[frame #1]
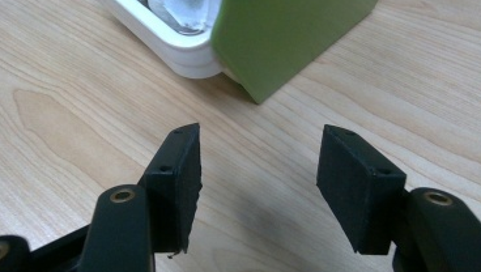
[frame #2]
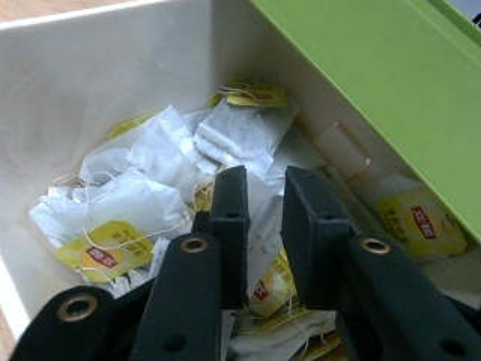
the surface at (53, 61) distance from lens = 10 centimeters
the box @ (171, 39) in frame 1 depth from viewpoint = 11 centimeters
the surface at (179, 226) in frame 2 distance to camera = 12 centimeters
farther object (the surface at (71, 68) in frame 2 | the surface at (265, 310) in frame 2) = the surface at (265, 310) in frame 2
